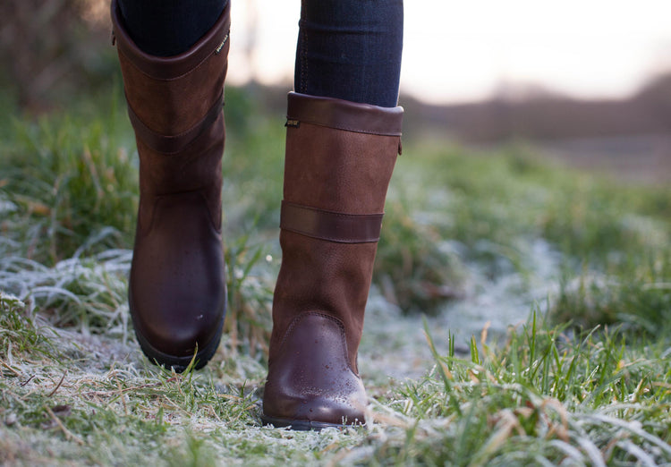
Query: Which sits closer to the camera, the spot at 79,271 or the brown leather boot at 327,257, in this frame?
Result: brown leather boot at 327,257
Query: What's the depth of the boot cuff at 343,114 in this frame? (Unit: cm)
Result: 84.8
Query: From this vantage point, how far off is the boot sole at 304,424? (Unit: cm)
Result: 82.4
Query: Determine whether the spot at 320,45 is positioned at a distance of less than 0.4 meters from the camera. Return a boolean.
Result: False
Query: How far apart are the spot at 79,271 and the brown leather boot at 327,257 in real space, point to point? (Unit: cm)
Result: 37.6
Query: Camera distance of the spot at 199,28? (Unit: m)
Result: 0.880
